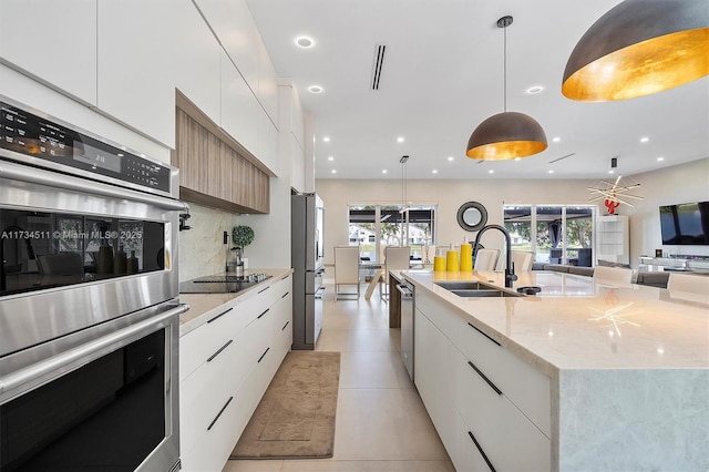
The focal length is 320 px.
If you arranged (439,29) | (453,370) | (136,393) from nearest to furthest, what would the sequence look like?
(136,393)
(453,370)
(439,29)

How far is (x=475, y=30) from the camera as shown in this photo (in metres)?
2.52

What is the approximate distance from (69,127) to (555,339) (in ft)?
4.61

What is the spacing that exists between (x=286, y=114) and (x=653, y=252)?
9.35 meters

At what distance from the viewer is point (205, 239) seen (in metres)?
2.71

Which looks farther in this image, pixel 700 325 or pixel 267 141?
pixel 267 141

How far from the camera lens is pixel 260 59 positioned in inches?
105

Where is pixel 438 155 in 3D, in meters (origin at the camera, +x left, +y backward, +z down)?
(-1.65, -6.37, -1.58)

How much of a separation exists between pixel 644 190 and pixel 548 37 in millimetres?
7904

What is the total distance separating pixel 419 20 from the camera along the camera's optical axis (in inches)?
94.4

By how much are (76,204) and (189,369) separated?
772 millimetres

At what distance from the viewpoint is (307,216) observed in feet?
11.5

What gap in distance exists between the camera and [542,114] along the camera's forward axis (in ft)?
14.0

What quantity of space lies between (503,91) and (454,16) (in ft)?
4.96

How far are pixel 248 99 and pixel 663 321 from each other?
2.63m

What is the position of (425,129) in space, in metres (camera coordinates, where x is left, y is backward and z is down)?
(-1.07, -4.83, -1.60)

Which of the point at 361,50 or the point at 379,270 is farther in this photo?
the point at 379,270

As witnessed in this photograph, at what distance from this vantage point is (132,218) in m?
0.95

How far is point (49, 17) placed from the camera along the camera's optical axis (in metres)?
0.75

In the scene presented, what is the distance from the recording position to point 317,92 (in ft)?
11.9

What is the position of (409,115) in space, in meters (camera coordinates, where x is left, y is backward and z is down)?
(-0.73, -4.30, -1.60)

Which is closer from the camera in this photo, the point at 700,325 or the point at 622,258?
the point at 700,325

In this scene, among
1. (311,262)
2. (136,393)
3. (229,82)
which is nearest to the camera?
(136,393)
